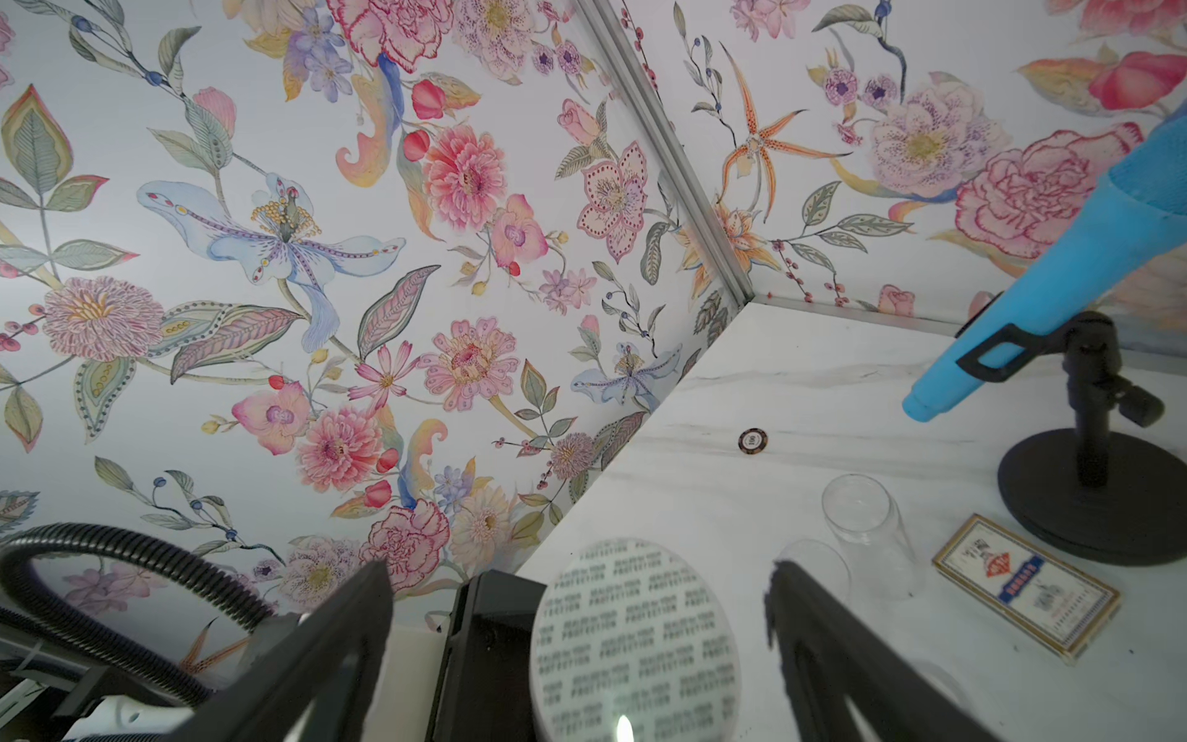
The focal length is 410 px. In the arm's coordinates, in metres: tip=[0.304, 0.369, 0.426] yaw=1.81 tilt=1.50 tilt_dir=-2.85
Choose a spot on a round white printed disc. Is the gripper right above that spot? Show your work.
Round white printed disc: at (636, 642)
Going straight down, the gripper lands at: (643, 646)
Error right in the image ~ -0.002 m
Error up in the image ~ 0.001 m
Image right, in the arm's axes = (cos(yaw), sin(yaw)) = (cos(1.81), sin(1.81)) = (-0.237, 0.972)
Image up, in the arm's axes = (-sin(yaw), cos(yaw)) = (-0.972, -0.237)
Move = error right * image right + error up * image up = -0.002 * (-0.237, 0.972) + 0.001 * (-0.972, -0.237) = (0.000, -0.002) m
New position = tip + move = (0.304, 0.369) + (0.000, -0.002) = (0.304, 0.367) m
Distance to move = sqrt(0.000**2 + (-0.002)**2) = 0.002 m
Lined up (within 0.02 m)? 0.002 < 0.02, so yes
